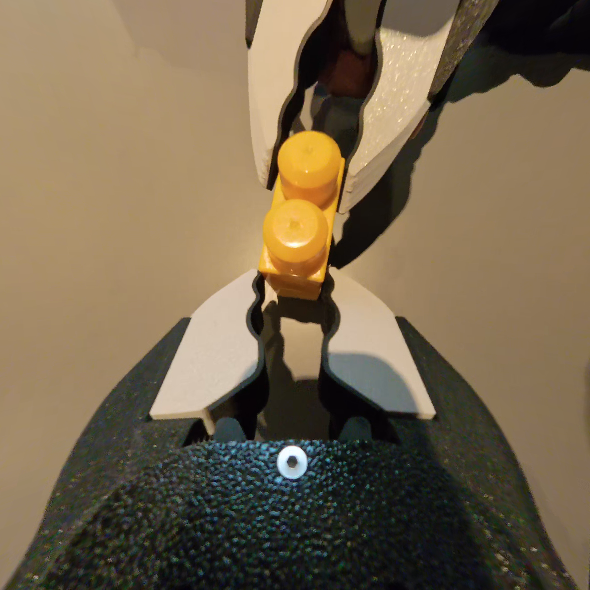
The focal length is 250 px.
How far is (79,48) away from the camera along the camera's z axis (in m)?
0.229

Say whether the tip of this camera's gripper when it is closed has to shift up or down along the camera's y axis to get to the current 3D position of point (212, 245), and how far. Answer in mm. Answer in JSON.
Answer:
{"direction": "up", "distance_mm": 30}

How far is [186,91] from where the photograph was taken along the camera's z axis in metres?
0.219

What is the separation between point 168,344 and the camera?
82mm

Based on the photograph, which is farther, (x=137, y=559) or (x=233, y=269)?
(x=233, y=269)

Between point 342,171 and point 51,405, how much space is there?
0.843 ft

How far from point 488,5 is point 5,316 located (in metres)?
0.338

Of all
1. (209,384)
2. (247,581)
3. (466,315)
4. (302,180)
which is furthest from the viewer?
(466,315)

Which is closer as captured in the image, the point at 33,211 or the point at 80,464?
the point at 80,464

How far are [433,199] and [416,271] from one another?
60 mm

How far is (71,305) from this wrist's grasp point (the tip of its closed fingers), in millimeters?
184

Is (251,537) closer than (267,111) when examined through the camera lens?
Yes

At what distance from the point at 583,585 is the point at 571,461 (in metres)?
0.071

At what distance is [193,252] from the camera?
19.7 cm

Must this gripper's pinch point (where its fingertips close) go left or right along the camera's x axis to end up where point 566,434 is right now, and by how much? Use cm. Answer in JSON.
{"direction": "right", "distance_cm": 18.3}

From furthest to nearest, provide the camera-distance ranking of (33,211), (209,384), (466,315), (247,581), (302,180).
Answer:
(33,211) > (466,315) > (302,180) > (209,384) > (247,581)

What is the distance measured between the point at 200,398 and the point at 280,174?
0.091 meters

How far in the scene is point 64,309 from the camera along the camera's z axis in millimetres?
194

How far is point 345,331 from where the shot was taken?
0.089 meters

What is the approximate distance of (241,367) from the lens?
75mm

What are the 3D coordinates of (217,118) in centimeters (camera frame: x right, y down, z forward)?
(-6.7, -15.3, 21.3)

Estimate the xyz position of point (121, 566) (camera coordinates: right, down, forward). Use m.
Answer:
(-0.026, 0.041, 0.038)

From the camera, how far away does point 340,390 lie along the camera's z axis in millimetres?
69

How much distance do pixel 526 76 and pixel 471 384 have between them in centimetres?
25.6

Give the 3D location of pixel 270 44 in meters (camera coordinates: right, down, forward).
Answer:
(-0.010, -0.106, 0.105)

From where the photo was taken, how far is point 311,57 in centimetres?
11.3

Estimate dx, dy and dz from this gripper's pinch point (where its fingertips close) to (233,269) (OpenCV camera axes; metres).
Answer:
(-0.048, -0.011, 0.050)
